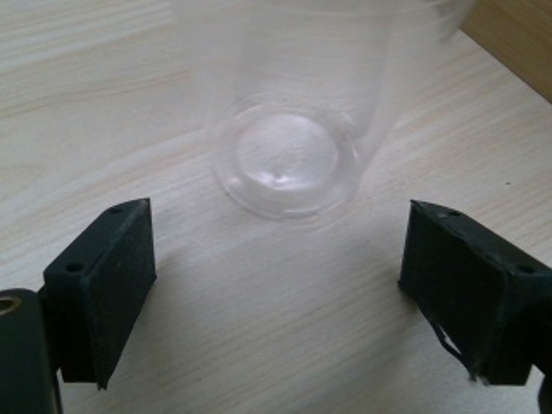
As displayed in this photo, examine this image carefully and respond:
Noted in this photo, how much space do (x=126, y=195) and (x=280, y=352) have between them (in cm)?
6.6

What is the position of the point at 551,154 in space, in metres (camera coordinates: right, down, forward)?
(0.092, -0.018, 0.133)

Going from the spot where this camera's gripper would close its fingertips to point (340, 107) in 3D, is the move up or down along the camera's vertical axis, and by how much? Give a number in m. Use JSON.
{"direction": "up", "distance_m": 0.043}

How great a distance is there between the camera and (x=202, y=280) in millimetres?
103

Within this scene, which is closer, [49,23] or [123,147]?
[123,147]

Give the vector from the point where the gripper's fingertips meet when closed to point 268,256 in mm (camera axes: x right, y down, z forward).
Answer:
(-3, 7, -6)

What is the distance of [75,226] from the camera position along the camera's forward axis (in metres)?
0.109

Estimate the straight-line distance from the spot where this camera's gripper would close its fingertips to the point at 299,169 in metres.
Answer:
0.021

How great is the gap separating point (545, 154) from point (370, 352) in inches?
3.69

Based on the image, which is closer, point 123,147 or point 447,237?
point 447,237

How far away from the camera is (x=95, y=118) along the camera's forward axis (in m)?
0.130

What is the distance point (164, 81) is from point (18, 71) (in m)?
0.059

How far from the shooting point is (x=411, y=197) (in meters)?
0.121

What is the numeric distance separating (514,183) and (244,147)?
0.088 meters

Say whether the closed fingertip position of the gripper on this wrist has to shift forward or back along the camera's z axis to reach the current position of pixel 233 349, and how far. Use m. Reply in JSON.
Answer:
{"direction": "back", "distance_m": 0.019}

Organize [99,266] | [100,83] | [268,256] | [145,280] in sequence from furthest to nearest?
[100,83]
[268,256]
[145,280]
[99,266]

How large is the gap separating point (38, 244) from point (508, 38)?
0.590ft

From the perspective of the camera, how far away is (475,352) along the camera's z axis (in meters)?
0.070

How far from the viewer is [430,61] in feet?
0.501

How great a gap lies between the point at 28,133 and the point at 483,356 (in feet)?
0.477

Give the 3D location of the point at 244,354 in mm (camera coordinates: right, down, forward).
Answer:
(-8, 38, 95)

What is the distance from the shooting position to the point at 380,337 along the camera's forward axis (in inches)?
3.90

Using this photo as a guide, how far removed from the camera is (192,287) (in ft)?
0.335

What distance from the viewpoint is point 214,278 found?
0.104 meters

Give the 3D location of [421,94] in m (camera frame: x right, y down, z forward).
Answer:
(0.054, -0.042, 0.144)

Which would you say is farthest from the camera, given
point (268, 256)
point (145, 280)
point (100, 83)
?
point (100, 83)

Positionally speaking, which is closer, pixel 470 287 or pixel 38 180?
pixel 470 287
